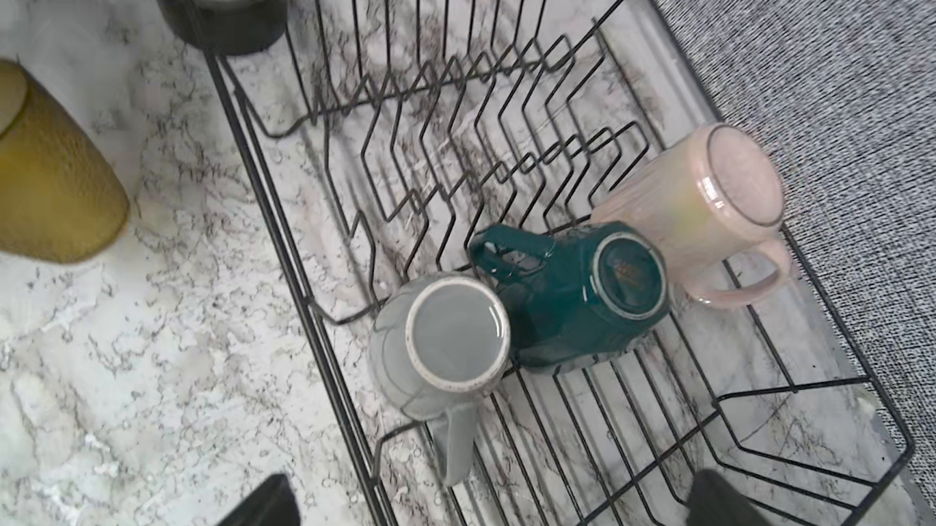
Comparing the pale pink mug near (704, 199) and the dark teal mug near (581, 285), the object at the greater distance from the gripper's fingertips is the pale pink mug.
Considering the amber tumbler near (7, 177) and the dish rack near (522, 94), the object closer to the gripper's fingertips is the amber tumbler.
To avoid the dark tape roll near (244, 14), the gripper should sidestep right.
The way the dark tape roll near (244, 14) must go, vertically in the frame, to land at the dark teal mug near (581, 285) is down.
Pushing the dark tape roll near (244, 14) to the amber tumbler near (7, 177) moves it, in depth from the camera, closer
